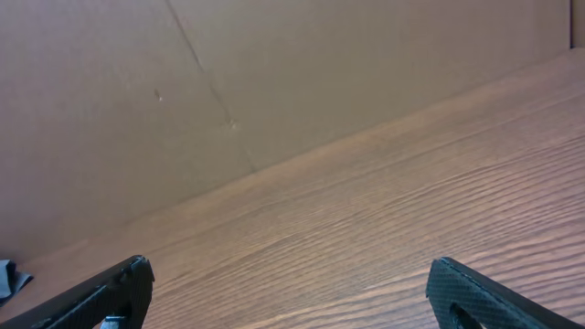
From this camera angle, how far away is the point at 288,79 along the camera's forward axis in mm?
567

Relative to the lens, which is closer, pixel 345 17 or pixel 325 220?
pixel 325 220

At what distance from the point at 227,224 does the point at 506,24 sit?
627 millimetres

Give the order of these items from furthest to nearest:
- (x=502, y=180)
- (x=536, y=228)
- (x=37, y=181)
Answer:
(x=37, y=181) > (x=502, y=180) > (x=536, y=228)

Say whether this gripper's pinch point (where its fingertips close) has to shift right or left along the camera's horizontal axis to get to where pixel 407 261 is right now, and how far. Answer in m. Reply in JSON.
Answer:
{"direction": "right", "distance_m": 0.120}

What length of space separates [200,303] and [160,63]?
0.42m

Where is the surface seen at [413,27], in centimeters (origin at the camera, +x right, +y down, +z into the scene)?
(22.7, -24.7, 53.9)

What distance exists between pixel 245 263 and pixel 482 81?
567 mm

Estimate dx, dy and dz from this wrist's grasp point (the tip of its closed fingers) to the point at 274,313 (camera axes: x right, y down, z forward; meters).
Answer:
(-0.016, 0.124, 0.216)

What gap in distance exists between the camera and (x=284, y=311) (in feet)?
1.01

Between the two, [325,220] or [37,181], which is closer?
[325,220]

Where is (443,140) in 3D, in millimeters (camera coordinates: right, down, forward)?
(243, -36, 466)

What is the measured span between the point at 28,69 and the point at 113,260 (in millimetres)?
381

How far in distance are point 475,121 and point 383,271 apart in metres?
0.32

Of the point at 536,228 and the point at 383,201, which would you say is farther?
the point at 383,201

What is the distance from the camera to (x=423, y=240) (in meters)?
0.32

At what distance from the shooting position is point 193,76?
55.5cm

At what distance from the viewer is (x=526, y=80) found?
0.53 meters

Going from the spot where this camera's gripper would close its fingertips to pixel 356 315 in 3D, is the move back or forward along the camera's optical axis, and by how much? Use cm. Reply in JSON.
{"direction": "forward", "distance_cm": 17.7}

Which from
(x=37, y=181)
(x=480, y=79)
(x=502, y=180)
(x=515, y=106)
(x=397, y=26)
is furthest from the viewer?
(x=37, y=181)

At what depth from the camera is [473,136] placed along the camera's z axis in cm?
44.3

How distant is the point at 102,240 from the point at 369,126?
637mm

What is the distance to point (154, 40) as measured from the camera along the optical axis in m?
0.52

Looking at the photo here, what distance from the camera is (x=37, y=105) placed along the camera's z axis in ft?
1.84

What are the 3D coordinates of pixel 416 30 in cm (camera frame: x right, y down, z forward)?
(23.3, -24.3, 54.1)

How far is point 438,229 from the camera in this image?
0.32m

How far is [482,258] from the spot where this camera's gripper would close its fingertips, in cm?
25.5
